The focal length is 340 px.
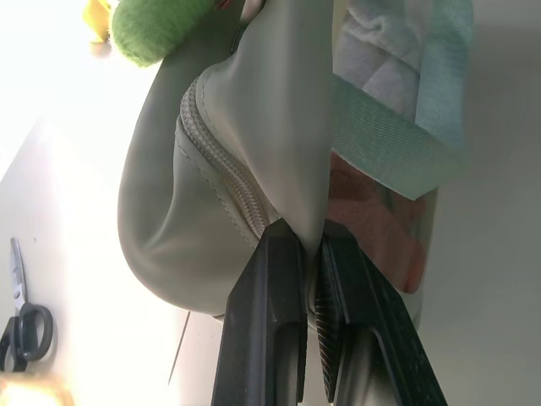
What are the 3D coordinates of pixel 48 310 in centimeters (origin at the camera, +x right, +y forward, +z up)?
(-22.7, 33.5, -10.9)

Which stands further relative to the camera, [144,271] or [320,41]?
[144,271]

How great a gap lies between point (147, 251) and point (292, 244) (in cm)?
6.3

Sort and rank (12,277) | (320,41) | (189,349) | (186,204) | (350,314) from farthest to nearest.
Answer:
(12,277), (189,349), (186,204), (320,41), (350,314)

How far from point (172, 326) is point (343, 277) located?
0.747ft

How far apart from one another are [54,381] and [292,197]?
0.33 metres

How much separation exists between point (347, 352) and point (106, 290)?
0.972ft

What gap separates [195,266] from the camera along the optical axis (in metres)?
0.11

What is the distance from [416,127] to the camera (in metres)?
0.12

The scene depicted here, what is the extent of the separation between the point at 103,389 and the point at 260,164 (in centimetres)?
27.6

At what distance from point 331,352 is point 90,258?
32.9cm

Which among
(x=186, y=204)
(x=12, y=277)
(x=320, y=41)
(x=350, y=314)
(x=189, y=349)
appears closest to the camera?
(x=350, y=314)

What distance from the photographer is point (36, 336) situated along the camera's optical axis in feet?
1.05

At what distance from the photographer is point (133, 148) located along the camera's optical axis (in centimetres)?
12.3

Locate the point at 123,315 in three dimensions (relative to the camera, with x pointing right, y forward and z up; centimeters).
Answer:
(-12.7, 28.4, -9.5)

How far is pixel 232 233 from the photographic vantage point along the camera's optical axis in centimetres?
10.7

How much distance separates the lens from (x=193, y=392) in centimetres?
23.2

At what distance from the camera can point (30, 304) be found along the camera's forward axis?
349mm

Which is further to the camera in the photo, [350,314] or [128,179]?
[128,179]

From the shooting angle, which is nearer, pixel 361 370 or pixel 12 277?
pixel 361 370

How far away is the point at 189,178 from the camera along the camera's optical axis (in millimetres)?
104

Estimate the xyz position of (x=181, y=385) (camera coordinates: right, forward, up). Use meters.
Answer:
(-0.065, 0.237, -0.130)

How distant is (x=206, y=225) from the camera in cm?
10.7
